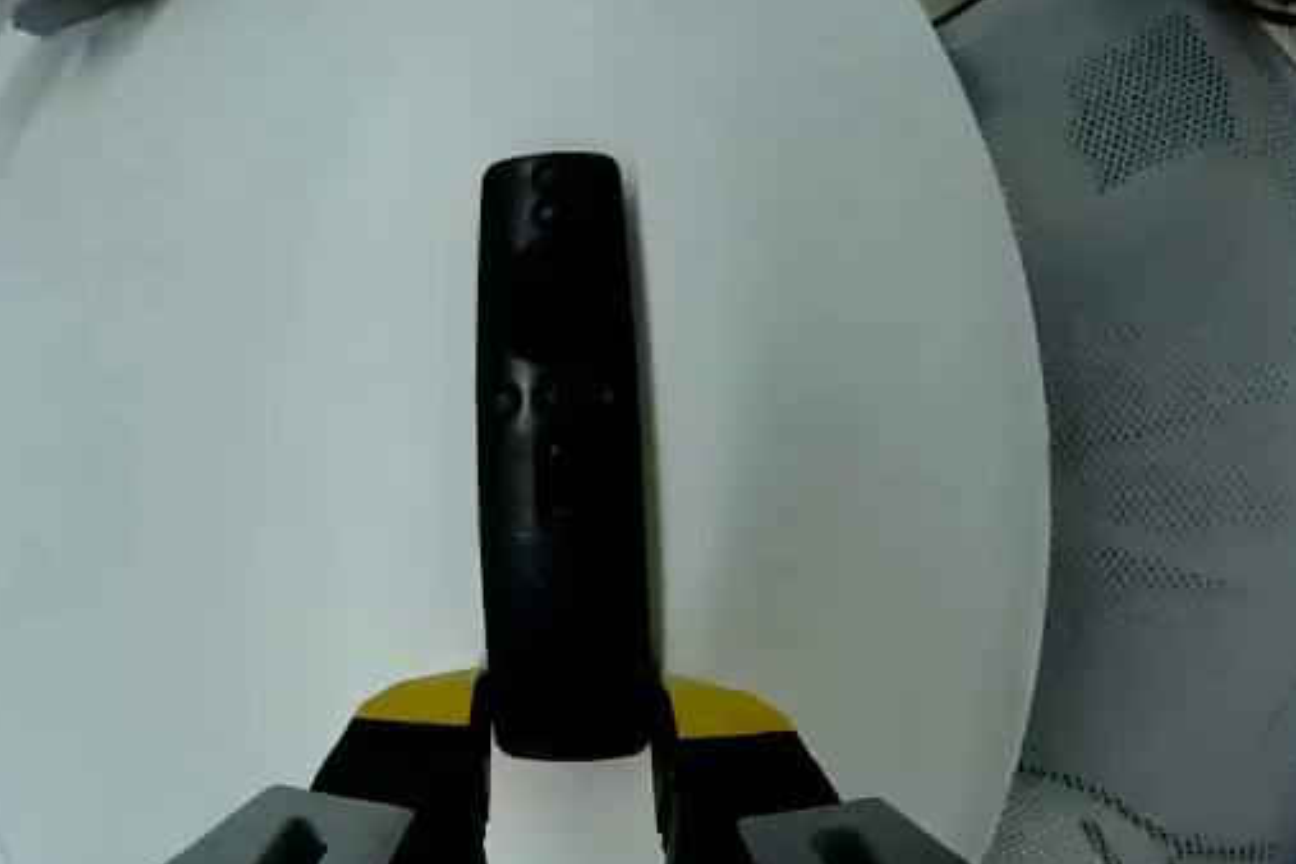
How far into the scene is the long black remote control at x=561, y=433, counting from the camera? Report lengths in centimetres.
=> 12 cm.
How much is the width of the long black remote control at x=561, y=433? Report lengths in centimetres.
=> 4 cm.
